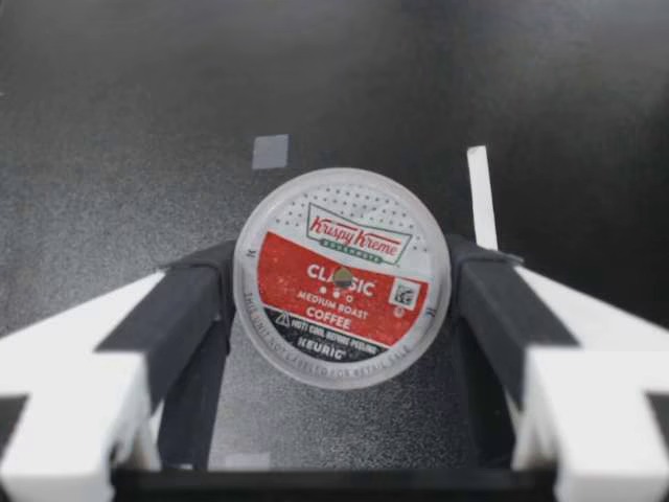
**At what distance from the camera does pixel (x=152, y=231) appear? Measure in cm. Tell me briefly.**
The depth of pixel (x=152, y=231) is 34 cm.

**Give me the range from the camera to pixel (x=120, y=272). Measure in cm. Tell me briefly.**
The distance from the camera to pixel (x=120, y=272) is 33 cm.

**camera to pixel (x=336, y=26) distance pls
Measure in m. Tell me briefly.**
The camera is separated from pixel (x=336, y=26) by 0.38 m.

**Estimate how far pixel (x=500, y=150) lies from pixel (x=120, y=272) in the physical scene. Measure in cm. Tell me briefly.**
Pixel (x=120, y=272) and pixel (x=500, y=150) are 20 cm apart.

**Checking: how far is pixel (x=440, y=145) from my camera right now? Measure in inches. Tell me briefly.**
The camera sees pixel (x=440, y=145) at a depth of 13 in.

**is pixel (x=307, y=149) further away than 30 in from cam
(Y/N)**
N

